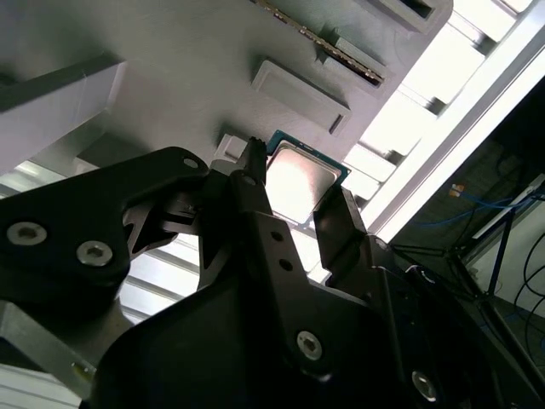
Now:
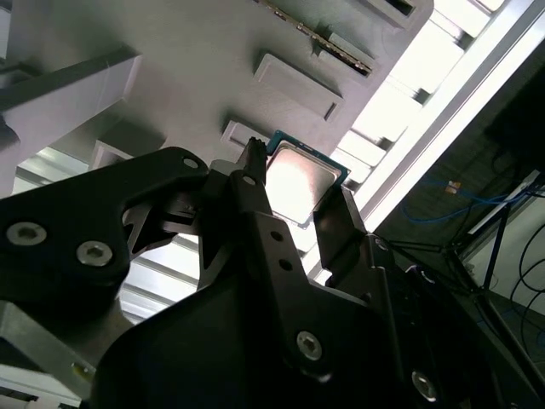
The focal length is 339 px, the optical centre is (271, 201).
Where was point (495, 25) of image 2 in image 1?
[520, 29]
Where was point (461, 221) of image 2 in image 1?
[465, 225]
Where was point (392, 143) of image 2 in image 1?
[404, 157]
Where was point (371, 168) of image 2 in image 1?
[380, 183]
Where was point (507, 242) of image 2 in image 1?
[511, 246]
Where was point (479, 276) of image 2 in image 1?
[483, 281]
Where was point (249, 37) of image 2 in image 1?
[246, 42]
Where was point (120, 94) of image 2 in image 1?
[103, 104]
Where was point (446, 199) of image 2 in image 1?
[449, 203]
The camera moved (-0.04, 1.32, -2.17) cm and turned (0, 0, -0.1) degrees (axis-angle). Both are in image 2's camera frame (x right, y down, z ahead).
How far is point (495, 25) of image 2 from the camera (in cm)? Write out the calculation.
In image 1: (520, 29)
Lens distortion: small
Without the rotation = (520, 29) rotated by (0, 0, 0.1) degrees = (520, 29)
Shift in x = 520 - 495 = 25 px
Pixels from centre = 520 - 271 = 249 px
Depth = (focal length · move right - pixels from centre · move ahead) / shift = (339 · (-0.04) - 249 · (-2.17)) / 25 = (-13.56 - (-540.33)) / 25 = 526.77 / 25 = 21.1 cm
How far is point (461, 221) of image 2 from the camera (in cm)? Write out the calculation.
In image 1: (465, 225)
Lens distortion: small
Without the rotation = (465, 225) rotated by (0, 0, 0.1) degrees = (465, 225)
Shift in x = 465 - 461 = 4 px, too small to triangulate
Depth by eye ≈ 130.1 cm
